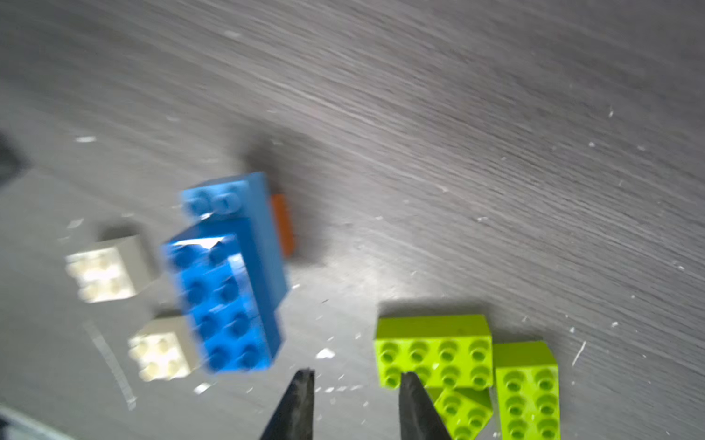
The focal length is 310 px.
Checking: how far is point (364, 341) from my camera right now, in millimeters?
202 mm
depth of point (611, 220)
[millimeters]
150 mm
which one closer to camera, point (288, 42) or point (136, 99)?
Point (288, 42)
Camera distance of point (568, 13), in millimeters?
127 mm
